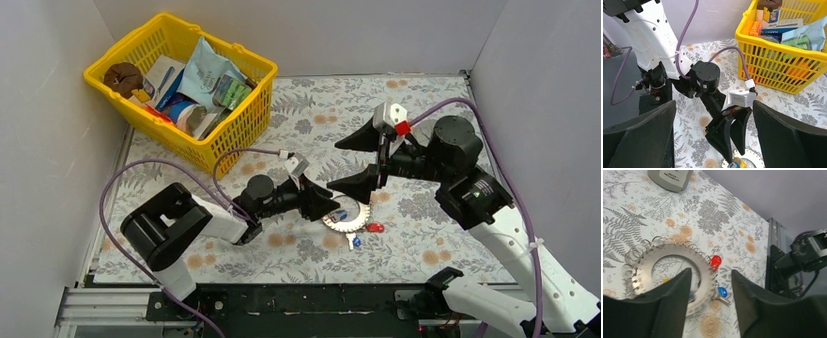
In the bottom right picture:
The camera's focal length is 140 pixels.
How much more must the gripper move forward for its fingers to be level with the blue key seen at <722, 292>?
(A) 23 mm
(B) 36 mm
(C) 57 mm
B

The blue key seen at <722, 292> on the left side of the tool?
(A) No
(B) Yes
A

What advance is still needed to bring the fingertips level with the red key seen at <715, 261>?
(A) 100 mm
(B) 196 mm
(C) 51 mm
A

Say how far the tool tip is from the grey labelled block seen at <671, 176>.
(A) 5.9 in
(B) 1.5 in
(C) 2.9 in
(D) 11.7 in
D

